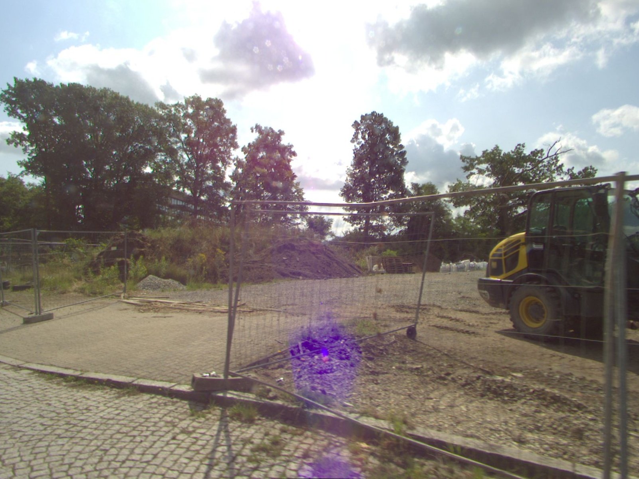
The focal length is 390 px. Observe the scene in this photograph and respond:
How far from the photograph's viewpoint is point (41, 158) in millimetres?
60117

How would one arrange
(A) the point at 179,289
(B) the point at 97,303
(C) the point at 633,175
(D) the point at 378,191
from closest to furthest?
(C) the point at 633,175, (B) the point at 97,303, (A) the point at 179,289, (D) the point at 378,191

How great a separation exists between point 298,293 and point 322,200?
9197 mm

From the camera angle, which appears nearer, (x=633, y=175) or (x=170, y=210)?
(x=633, y=175)

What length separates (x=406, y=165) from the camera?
198ft

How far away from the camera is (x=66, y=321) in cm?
823

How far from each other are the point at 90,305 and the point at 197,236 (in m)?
9.82

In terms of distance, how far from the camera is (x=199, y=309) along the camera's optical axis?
942 centimetres

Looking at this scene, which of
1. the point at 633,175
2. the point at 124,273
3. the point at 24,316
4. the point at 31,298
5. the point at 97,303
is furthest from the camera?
the point at 124,273

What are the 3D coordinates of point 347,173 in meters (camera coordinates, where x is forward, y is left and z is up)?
(61.25, -4.27, 9.82)

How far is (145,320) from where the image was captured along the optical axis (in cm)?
815

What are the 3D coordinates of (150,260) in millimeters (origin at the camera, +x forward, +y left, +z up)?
(17933, 7798, -940)

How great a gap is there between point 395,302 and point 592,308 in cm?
535

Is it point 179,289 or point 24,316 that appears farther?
point 179,289

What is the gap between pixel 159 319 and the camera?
8215 mm

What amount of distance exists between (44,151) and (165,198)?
18.8 meters

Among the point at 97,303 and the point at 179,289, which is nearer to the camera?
the point at 97,303

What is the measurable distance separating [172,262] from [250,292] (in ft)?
21.1

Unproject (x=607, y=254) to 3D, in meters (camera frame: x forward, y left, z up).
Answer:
(5.71, -4.14, -0.22)

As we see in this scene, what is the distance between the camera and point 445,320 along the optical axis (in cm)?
843

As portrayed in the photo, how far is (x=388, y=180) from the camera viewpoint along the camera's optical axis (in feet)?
184

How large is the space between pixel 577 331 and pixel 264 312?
6.30 meters

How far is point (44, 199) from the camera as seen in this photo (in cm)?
6220
